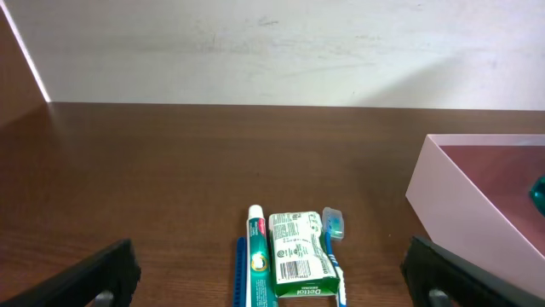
how far away is point (x=247, y=148) from point (x=360, y=78)
Answer in centimetres.
29.8 centimetres
how far away is point (x=529, y=179) from point (x=520, y=275)
Answer in centimetres.
21.7 centimetres
how far away is point (x=232, y=102) from point (x=56, y=35)
Answer in centimetres.
38.0 centimetres
How far off is point (x=520, y=275) from whoever took this picture? Answer in centimetres.
19.2 centimetres
Please identify which of point (x=232, y=102) and point (x=480, y=271) is nearest the camera.
point (x=480, y=271)
For this image, determine the depth of point (x=360, y=78). Answer in centimetres.
58.5 centimetres
Find the distance between point (x=247, y=148) and the camera. Answer in centimetres.
46.9 centimetres
